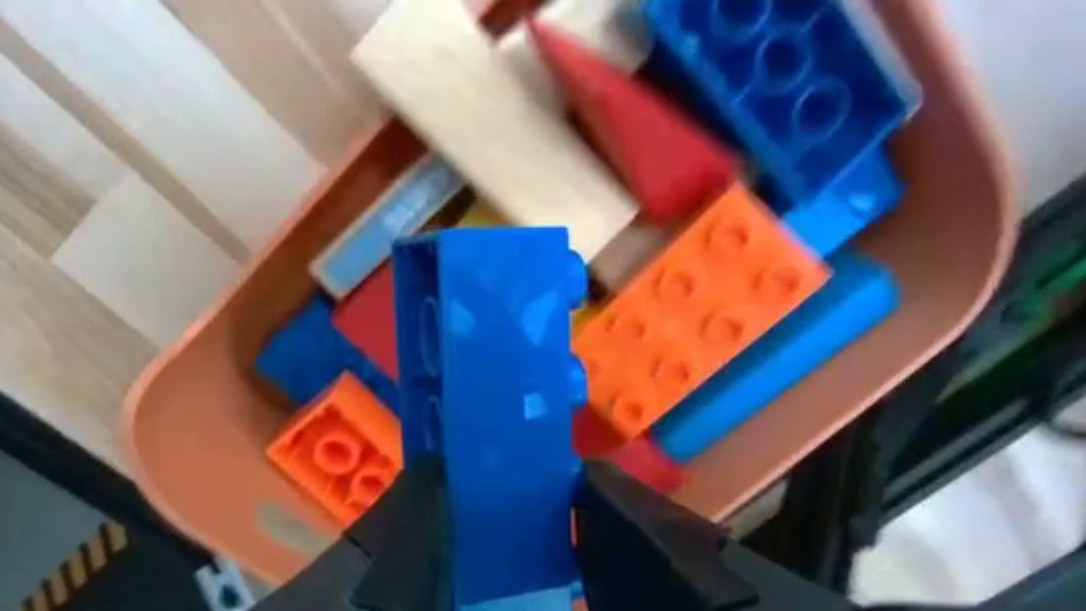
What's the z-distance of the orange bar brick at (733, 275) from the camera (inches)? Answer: approximately 6.4 inches
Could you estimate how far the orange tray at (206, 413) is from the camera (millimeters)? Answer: approximately 191 millimeters
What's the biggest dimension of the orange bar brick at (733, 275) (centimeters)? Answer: approximately 6.4 centimeters
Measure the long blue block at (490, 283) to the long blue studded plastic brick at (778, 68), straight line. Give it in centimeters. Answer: approximately 10.2 centimeters
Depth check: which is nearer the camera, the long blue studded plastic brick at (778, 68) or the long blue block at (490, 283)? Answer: the long blue block
